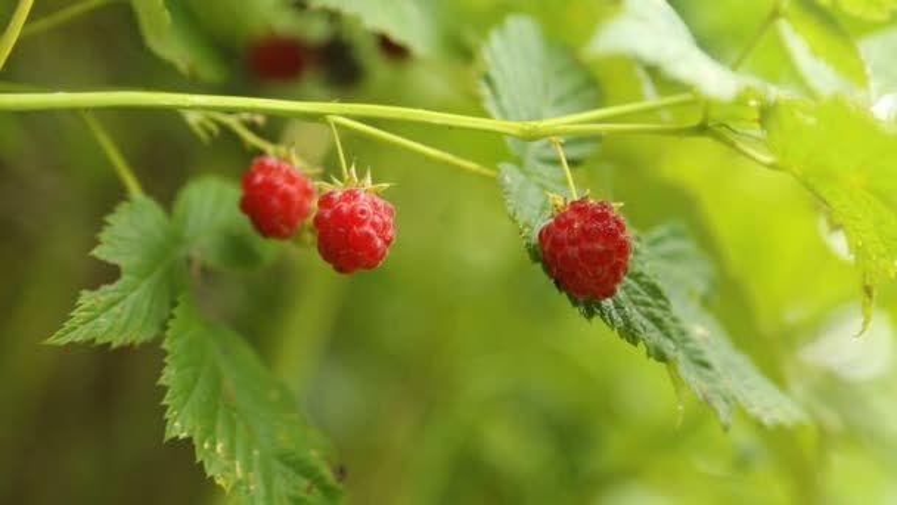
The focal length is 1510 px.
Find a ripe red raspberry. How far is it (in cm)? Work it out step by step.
Pixel: (586, 250)
Edge pixels: (579, 200), (595, 299)
Size in pixels = √((595 - 579)² + (299 - 200)²) = 100 px
True size ≈ 1.6 cm
Distance from the camera = focal length · true size / size in pixels = 1510 · 1.6 / 100 = 24.2 cm
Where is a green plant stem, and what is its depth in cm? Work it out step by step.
Pixel: (413, 146)
Edge pixels: (328, 117), (494, 174)
Size in pixels = √((494 - 328)² + (174 - 117)²) = 176 px
True size ≈ 2.9 cm
Distance from the camera = focal length · true size / size in pixels = 1510 · 2.9 / 176 = 24.9 cm
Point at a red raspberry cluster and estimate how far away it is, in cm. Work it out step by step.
Pixel: (334, 219)
Edge pixels: (244, 182), (390, 245)
Size in pixels = √((390 - 244)² + (245 - 182)²) = 159 px
True size ≈ 2.6 cm
Distance from the camera = focal length · true size / size in pixels = 1510 · 2.6 / 159 = 24.7 cm
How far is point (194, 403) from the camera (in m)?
0.256
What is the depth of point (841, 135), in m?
0.236
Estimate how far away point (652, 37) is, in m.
0.240
